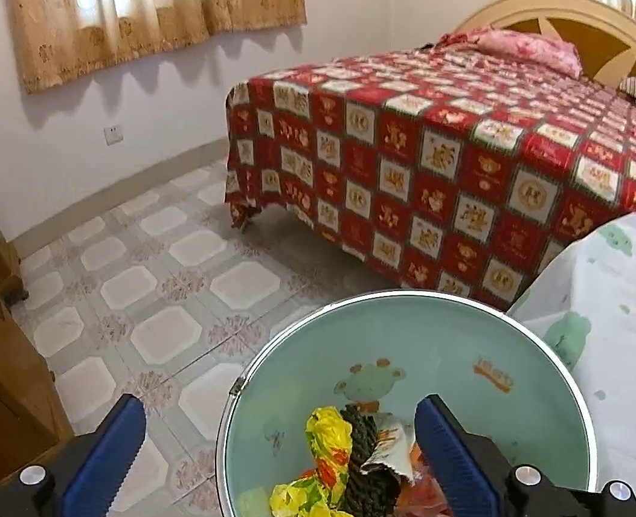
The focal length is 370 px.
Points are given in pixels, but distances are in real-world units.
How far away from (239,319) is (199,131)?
1.244 m

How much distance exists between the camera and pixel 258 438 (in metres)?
0.220

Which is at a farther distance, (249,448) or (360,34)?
(360,34)

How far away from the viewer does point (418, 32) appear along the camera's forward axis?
238.1 cm

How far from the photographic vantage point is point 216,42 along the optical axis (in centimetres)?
166.6

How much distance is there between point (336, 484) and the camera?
0.746 ft

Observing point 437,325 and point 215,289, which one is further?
point 215,289

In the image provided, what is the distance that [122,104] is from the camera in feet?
4.813

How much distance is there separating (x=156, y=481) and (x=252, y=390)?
690mm

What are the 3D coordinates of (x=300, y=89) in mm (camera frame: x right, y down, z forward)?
(-35, -421, 857)

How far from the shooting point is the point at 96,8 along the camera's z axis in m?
1.103

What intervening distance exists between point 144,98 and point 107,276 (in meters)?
0.905

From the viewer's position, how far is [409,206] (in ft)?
2.584

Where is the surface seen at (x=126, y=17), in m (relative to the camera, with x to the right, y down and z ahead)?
(-0.788, -1.094, 1.224)

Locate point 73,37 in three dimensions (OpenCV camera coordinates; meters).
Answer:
(-0.964, -0.964, 1.102)

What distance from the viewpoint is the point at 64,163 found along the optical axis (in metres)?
1.378

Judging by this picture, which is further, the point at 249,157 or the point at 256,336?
the point at 249,157

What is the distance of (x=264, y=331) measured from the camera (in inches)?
39.99

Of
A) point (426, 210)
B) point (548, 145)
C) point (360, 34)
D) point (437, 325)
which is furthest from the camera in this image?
point (360, 34)

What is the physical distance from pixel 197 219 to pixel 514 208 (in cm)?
122.9

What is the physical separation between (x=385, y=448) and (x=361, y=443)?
3.7cm

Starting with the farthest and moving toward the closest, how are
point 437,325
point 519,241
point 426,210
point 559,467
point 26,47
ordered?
point 26,47, point 426,210, point 519,241, point 437,325, point 559,467
